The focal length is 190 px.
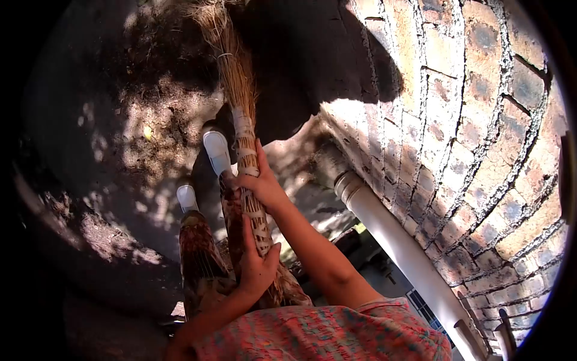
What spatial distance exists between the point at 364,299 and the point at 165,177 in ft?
2.81

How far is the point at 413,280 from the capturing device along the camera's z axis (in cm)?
49.3

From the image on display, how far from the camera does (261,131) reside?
0.77 meters

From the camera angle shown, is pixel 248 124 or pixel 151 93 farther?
pixel 151 93

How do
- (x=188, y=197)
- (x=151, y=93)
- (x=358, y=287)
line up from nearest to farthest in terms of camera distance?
(x=358, y=287)
(x=151, y=93)
(x=188, y=197)

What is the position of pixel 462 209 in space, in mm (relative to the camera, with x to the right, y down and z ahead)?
(367, 66, 263)

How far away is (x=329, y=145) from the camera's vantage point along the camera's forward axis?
2.943 ft

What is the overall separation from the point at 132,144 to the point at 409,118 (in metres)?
0.93

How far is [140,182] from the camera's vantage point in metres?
0.64

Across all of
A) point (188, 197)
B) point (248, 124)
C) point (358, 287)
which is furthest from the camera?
point (188, 197)

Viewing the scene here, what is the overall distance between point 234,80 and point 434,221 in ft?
2.04

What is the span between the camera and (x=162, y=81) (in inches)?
18.33

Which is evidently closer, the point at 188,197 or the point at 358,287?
the point at 358,287

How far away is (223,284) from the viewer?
439mm

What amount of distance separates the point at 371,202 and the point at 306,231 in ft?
1.63

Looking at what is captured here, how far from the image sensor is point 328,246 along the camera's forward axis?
323 mm

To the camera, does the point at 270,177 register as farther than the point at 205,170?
No

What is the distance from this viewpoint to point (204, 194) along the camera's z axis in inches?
33.33

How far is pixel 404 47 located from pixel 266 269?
0.45 m

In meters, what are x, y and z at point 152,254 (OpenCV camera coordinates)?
(-1.026, 0.557, 0.996)

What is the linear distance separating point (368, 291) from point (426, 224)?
1.075ft

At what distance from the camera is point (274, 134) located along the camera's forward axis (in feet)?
2.62

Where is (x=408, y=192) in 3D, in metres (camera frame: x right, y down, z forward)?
(0.350, 0.042, 0.474)
